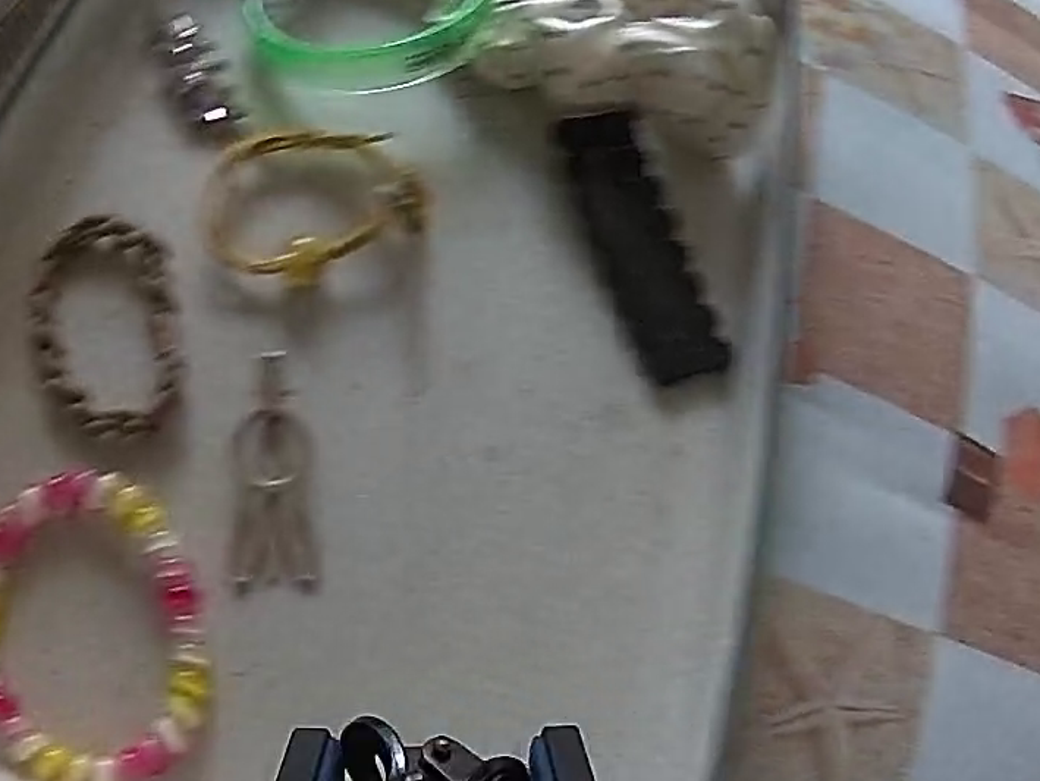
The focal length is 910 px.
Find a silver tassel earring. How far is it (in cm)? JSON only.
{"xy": [270, 499], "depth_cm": 21.3}
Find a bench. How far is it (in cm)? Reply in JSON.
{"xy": [1015, 607], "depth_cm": 23.6}
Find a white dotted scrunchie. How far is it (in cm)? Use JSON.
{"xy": [649, 27], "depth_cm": 21.8}
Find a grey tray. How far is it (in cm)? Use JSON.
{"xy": [766, 401], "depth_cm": 20.8}
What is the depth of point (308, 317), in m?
0.226
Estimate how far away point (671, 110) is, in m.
0.230
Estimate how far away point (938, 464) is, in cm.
24.5
